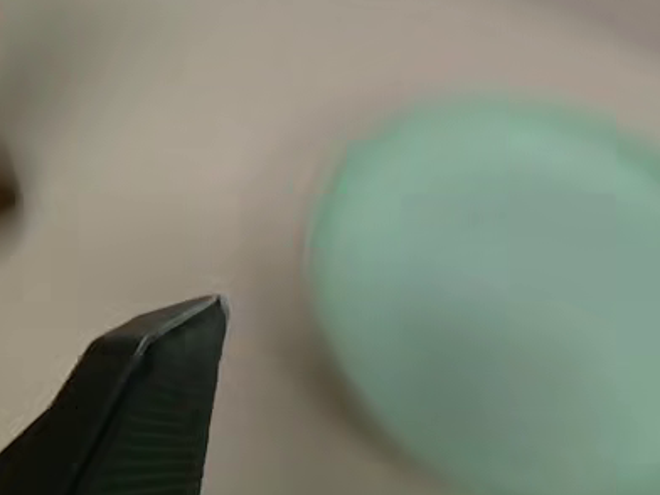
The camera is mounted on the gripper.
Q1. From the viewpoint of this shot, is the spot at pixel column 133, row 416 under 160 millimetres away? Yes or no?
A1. yes

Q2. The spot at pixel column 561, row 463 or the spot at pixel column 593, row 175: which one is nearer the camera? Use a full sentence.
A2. Checking the spot at pixel column 561, row 463 against the spot at pixel column 593, row 175, the one with less depth is the spot at pixel column 561, row 463.

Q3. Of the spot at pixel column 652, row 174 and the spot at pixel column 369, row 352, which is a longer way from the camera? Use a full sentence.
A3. When the spot at pixel column 652, row 174 and the spot at pixel column 369, row 352 are compared by camera distance, the farther is the spot at pixel column 652, row 174.

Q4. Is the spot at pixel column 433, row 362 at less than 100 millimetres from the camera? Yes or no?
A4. no

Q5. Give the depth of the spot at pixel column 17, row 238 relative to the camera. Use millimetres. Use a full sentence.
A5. Seen from the camera, the spot at pixel column 17, row 238 lies at a depth of 229 millimetres.

